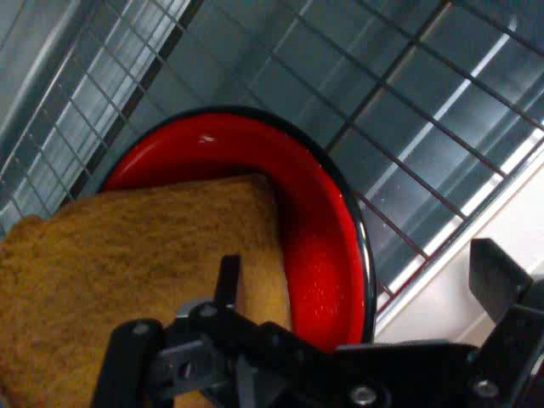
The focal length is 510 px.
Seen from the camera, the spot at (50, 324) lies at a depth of 24cm.
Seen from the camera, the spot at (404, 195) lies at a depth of 26cm.
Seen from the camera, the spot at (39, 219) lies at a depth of 25cm.
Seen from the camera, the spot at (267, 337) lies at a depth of 12cm.
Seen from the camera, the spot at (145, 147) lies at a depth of 26cm.
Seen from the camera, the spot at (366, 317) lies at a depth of 20cm.
